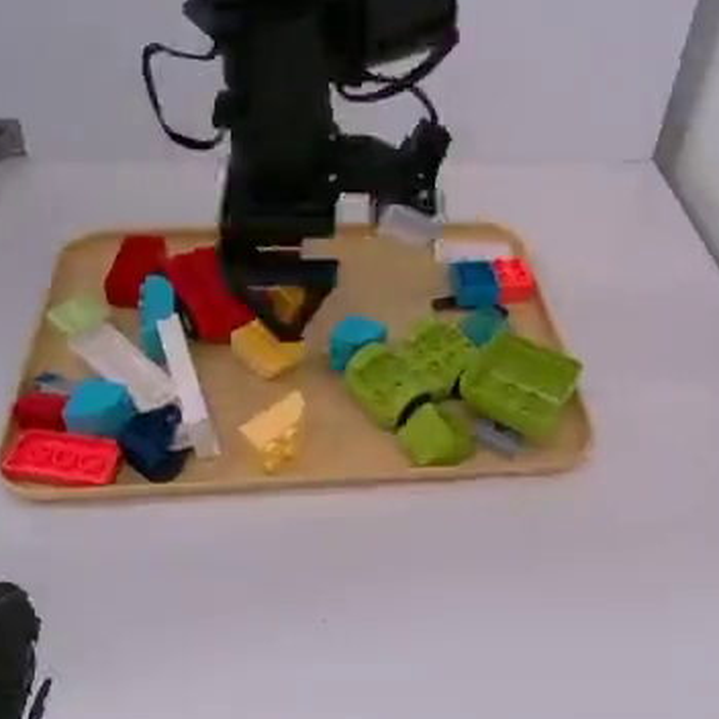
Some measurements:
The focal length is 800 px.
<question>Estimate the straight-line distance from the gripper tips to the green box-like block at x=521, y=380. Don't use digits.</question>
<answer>Four hundred forty-seven millimetres</answer>
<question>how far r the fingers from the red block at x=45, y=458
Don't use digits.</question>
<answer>Four hundred forty-seven millimetres</answer>
